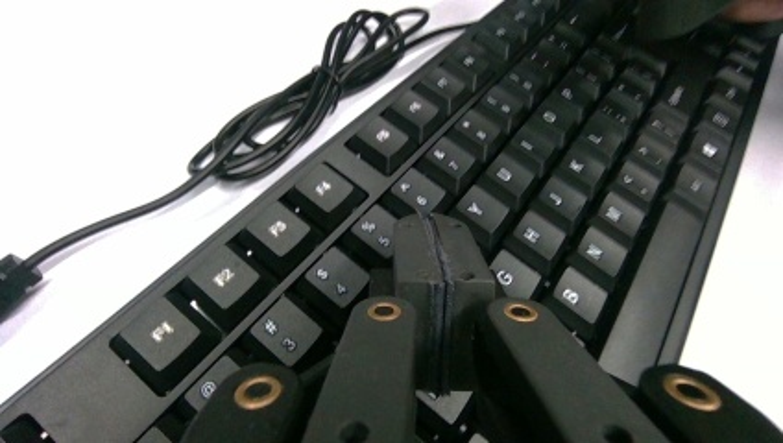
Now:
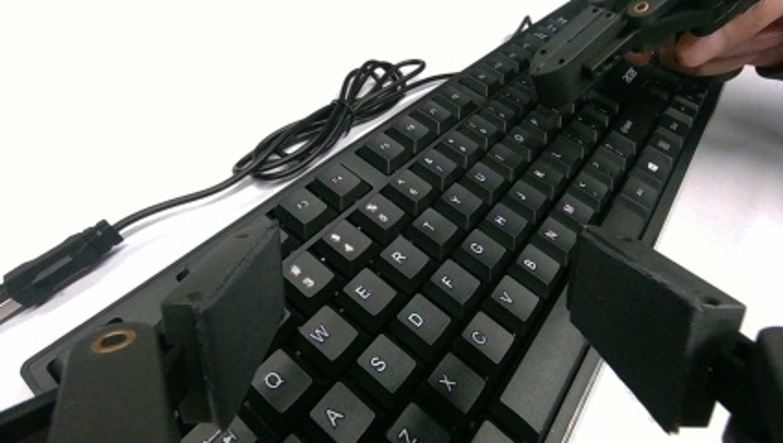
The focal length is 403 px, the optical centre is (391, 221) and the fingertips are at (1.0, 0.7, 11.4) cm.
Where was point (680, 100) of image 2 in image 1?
[735, 58]
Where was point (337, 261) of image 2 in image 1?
[325, 306]
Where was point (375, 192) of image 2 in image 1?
[373, 202]
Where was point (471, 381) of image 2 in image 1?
out of view
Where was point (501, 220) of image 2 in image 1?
[532, 236]
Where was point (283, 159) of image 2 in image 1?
[254, 152]
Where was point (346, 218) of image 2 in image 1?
[335, 244]
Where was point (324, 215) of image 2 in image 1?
[306, 240]
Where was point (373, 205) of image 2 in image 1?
[371, 224]
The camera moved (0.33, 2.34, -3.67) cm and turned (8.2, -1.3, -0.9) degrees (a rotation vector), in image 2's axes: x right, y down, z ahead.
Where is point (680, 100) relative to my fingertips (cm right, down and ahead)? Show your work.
In image 1: (735, 58)
Lens distortion: small
Without the rotation = (735, 58) rotated by (-8.2, 1.3, 0.9) degrees = (737, 125)
Parallax in x = 737 - 680 = 57 px
Pixels from centre = 737 - 391 = 346 px
Depth = (focal length × move right - pixels from centre × move ahead) / parallax = (403 × 0.33 - 346 × (-3.67)) / 57 = (132.99 - (-1269.82)) / 57 = 1402.81 / 57 = 24.6 cm
Right of the camera ≈ 17.9 cm
Down from the camera ≈ -7.5 cm
From the fingertips = (right, down, depth) - fingertips = (17.9, -7.5, 24.6) - (1.0, 0.7, 11.4) = (16.9, -8.2, 13.2) cm
Would closing now pinch that exact spot? no
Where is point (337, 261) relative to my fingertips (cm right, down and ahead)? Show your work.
In image 1: (325, 306)
Lens distortion: small
Without the rotation = (325, 306) rotated by (-8.2, 1.3, 0.9) degrees = (330, 367)
Parallax in y = 367 - 261 = 106 px
Pixels from centre = 367 - 221 = 146 px
Depth = (focal length × move down - pixels from centre × move ahead) / parallax = (403 × 2.34 - 146 × (-3.67)) / 106 = (943.02 - (-535.82)) / 106 = 1478.84 / 106 = 14.0 cm
Right of the camera = (x - centre x) × depth / focal length = (337 - 391) × 14.0 / 403 = -1.9 cm
Down from the camera = (y - centre y) × depth / focal length = (261 - 221) × 14.0 / 403 = 1.4 cm
From the fingertips = (right, down, depth) - fingertips = (-1.9, 1.4, 14.0) - (1.0, 0.7, 11.4) = (-2.9, 0.7, 2.6) cm
Would closing now pinch that exact spot? no
